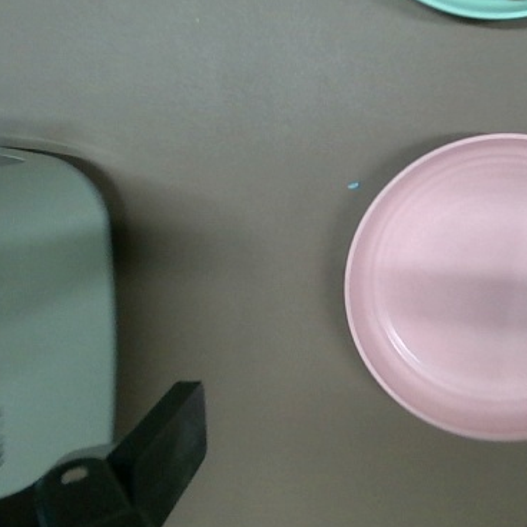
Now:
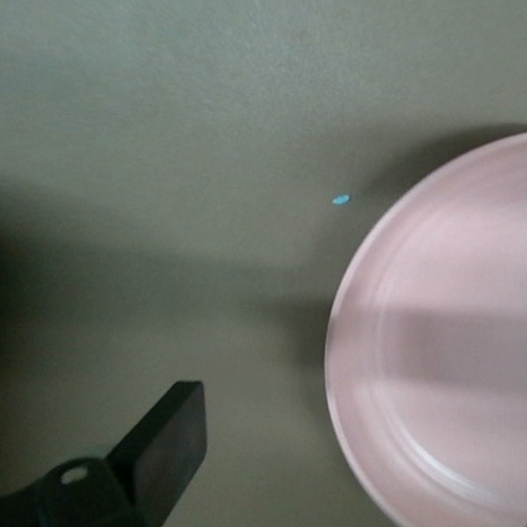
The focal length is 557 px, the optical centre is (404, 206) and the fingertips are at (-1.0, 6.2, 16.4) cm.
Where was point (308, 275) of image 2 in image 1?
[334, 237]
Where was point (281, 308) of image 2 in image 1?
[316, 260]
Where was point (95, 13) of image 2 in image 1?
[194, 70]
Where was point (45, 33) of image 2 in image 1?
[162, 83]
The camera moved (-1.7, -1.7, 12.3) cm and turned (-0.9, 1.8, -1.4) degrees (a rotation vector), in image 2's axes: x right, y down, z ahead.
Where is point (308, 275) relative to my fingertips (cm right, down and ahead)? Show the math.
Match in image 1: (334, 237)
Lens distortion: small
With the camera's turn undone = (334, 237) rotated by (0.9, -1.8, 1.4) degrees = (316, 226)
Disparity in y = 226 - 275 = -49 px
Pixels from centre = 226 - 206 = 20 px
Depth = (focal length * move down - pixels from centre * move ahead) / disparity = (557 * (-1.7) - 20 * 12.3) / (-49) = (-946.9 - 246) / (-49) = -1192.9 / (-49) = 24.3 cm
Right of the camera = (x - centre x) * depth / focal length = (308 - 404) * 24.3 / 557 = -4.2 cm
Down from the camera = (y - centre y) * depth / focal length = (275 - 206) * 24.3 / 557 = 3.0 cm
Offset = (right, down, depth) - fingertips = (-4.2, 3.0, 24.3) - (-1.0, 6.2, 16.4) = (-3.2, -3.2, 7.9) cm
Is that point where the fingertips would close? no
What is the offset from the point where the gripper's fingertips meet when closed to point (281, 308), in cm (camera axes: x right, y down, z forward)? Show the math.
Match in image 1: (316, 260)
Lens distortion: small
With the camera's turn undone = (316, 260) rotated by (0.9, -1.8, 1.4) degrees = (297, 249)
Disparity in y = 249 - 308 = -59 px
Pixels from centre = 249 - 206 = 43 px
Depth = (focal length * move down - pixels from centre * move ahead) / disparity = (557 * (-1.7) - 43 * 12.3) / (-59) = (-946.9 - 528.9) / (-59) = -1475.8 / (-59) = 25.0 cm
Right of the camera = (x - centre x) * depth / focal length = (281 - 404) * 25.0 / 557 = -5.5 cm
Down from the camera = (y - centre y) * depth / focal length = (308 - 206) * 25.0 / 557 = 4.6 cm
Offset = (right, down, depth) - fingertips = (-5.5, 4.6, 25.0) - (-1.0, 6.2, 16.4) = (-4.5, -1.6, 8.6) cm
Is that point where the fingertips would close? no
